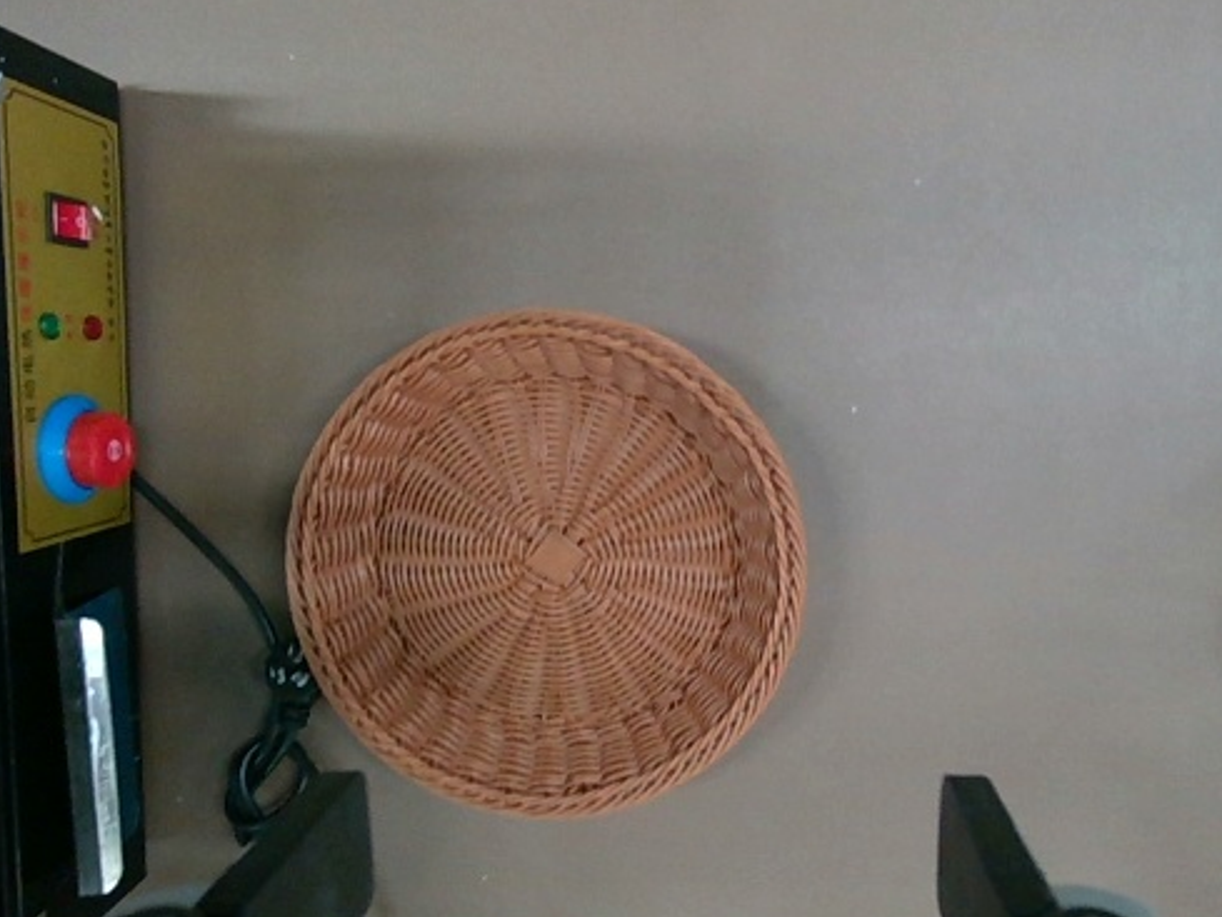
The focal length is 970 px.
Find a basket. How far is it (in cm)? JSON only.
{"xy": [546, 530], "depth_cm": 58.0}
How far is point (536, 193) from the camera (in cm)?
57.3
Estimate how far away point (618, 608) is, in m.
0.589
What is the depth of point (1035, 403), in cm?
59.9
